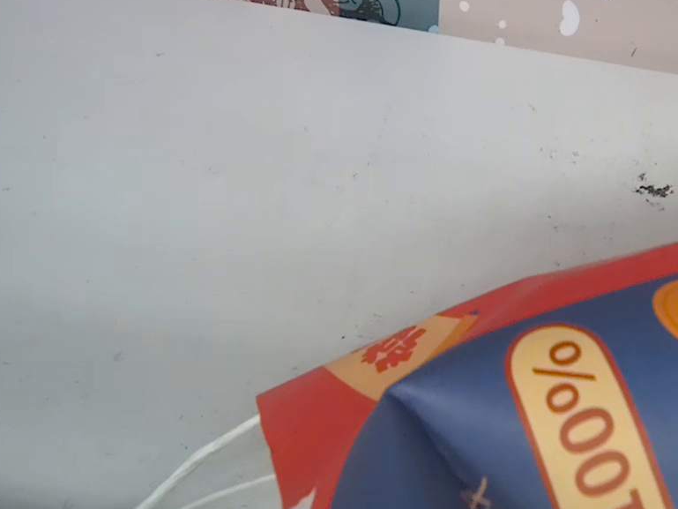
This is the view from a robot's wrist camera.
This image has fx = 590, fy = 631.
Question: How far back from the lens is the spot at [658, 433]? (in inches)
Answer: 3.5 in

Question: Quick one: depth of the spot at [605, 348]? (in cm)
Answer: 10.0 cm

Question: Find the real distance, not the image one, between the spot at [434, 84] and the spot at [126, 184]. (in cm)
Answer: 22.5 cm

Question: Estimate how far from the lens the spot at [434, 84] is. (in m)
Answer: 0.472 m

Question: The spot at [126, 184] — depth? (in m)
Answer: 0.429 m

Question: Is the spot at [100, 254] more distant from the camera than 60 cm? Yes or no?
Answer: no

